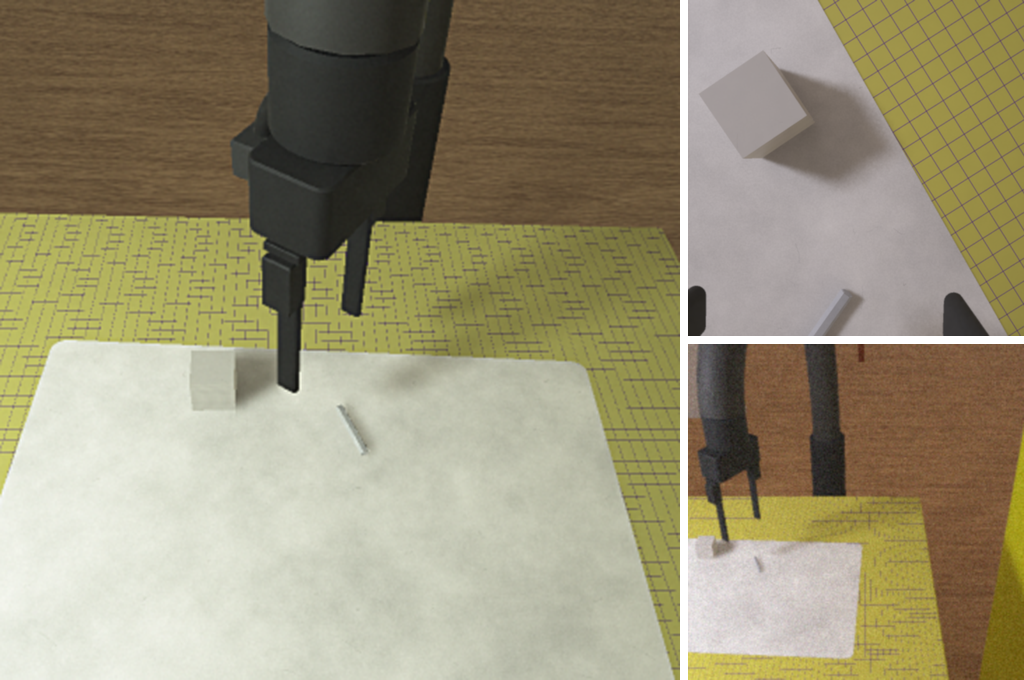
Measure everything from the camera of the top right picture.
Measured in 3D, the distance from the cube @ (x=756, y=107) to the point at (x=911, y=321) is 121 mm.
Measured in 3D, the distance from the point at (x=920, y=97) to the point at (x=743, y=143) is 83 mm.
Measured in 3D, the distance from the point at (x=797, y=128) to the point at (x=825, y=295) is 80 mm.
